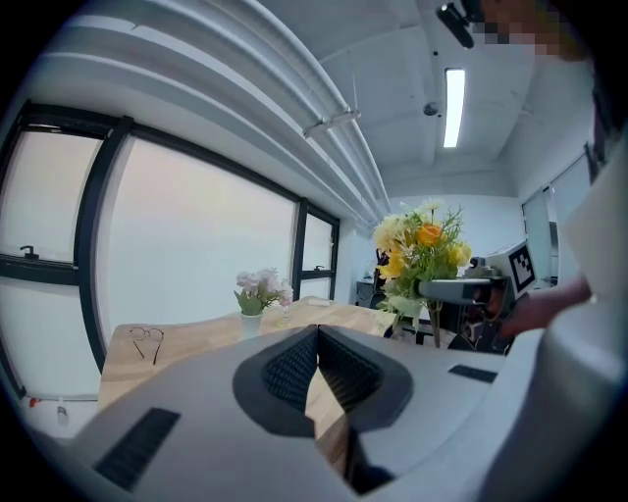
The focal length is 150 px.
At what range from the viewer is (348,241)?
2.228 meters

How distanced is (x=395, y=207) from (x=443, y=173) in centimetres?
133.0

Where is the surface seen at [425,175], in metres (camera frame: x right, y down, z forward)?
(2.350, -1.624, 2.513)

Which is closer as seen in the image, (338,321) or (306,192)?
(338,321)

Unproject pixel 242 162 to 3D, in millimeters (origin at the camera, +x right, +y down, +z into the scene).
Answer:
(-530, -664, 931)

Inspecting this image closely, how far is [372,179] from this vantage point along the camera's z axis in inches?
56.81

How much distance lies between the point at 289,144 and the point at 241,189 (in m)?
0.524

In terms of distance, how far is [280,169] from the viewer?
1032mm

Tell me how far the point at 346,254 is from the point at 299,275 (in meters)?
0.934

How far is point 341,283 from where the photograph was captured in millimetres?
2240

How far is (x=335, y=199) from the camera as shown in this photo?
163.5cm

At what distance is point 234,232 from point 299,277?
0.837 meters

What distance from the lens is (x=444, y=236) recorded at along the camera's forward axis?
16.3 cm

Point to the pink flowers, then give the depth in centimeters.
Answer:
(260,287), 31.9 centimeters

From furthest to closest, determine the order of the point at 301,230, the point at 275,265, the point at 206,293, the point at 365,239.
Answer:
1. the point at 365,239
2. the point at 301,230
3. the point at 275,265
4. the point at 206,293

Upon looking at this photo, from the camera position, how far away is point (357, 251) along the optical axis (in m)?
2.407

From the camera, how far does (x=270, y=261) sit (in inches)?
54.00

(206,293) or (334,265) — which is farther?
(334,265)
